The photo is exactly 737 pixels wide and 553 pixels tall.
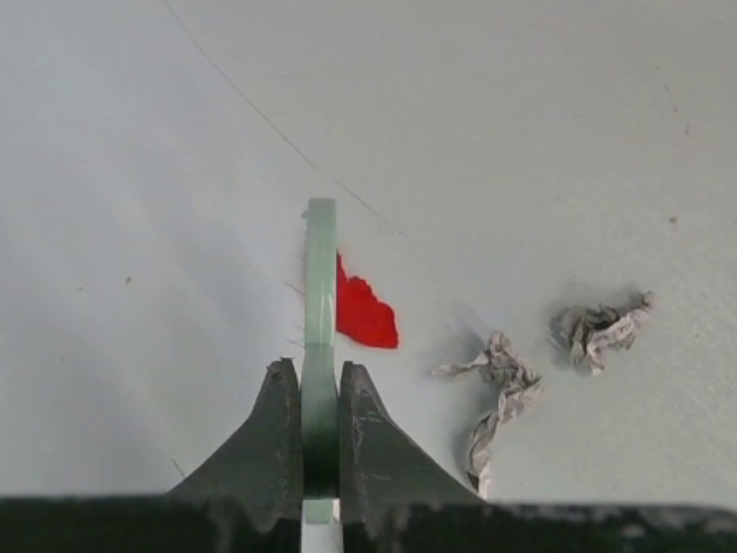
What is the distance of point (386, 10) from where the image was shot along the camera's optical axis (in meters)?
0.440

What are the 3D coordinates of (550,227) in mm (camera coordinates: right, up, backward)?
(111, 30, -402)

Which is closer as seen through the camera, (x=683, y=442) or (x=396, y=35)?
(x=683, y=442)

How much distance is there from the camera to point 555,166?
409 mm

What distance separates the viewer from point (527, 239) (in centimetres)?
40.2

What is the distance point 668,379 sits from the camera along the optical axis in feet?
1.245

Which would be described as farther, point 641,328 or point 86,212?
point 86,212

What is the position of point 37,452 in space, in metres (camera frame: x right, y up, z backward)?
(-0.216, -0.115, -0.407)

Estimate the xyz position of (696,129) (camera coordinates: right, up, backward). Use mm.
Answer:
(200, 89, -404)

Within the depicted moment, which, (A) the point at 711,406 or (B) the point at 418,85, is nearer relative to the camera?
(A) the point at 711,406

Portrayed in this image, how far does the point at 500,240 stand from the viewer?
40.4 cm

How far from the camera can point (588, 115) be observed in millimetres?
413

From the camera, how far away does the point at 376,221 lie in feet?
1.358

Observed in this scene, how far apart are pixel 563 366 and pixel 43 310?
33.8cm

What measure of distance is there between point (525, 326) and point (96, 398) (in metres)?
0.276

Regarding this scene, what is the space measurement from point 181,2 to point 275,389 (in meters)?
0.412

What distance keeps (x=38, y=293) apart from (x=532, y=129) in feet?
1.129

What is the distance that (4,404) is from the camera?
0.415 m

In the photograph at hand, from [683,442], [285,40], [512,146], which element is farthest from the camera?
[285,40]

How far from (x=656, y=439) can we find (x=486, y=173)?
0.610 ft

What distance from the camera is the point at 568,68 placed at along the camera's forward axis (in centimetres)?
42.0

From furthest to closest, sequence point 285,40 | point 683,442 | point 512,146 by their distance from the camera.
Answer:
point 285,40, point 512,146, point 683,442

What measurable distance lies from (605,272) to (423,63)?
0.177 m
